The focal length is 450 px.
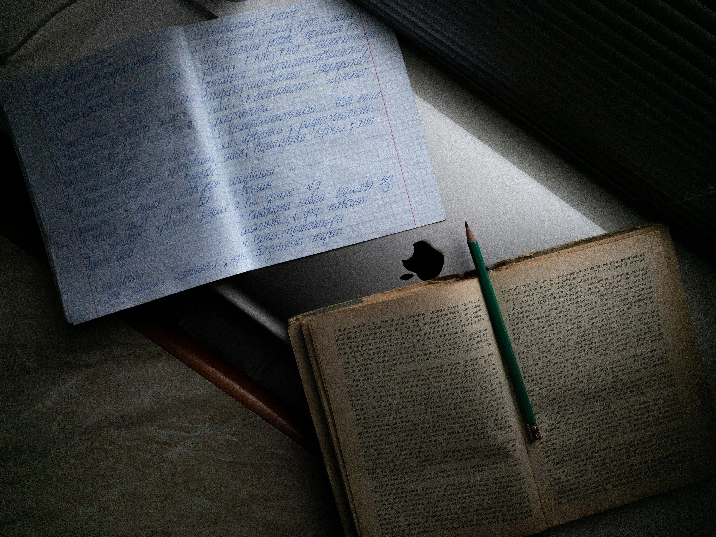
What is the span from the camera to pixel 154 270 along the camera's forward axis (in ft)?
1.52

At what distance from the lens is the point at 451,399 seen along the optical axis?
43cm

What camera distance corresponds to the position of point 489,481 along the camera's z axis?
0.43 metres

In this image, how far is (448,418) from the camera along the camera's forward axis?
437mm

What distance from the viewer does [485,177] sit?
45 cm

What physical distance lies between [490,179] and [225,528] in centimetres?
45

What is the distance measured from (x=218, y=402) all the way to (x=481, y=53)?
1.45ft

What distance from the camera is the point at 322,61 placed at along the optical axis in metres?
0.47

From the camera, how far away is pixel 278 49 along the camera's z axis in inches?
18.5

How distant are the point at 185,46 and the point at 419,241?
32 cm

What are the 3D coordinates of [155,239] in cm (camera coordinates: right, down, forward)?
(-21, -3, 46)

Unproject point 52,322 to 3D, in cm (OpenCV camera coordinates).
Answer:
(-33, 6, 48)

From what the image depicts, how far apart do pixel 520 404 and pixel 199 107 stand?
1.45ft

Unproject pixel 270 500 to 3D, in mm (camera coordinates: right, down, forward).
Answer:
(-93, 245, 470)

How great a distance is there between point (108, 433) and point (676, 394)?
59 centimetres

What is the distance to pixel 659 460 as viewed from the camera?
0.44 meters

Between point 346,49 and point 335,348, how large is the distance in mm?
313

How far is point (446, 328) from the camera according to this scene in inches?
16.9
